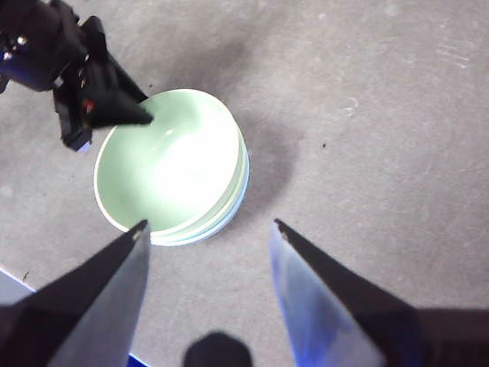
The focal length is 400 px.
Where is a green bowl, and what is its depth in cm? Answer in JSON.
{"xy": [165, 171], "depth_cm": 39.9}
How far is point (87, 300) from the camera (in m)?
0.081
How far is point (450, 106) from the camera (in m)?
0.390
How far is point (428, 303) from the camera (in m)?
0.326
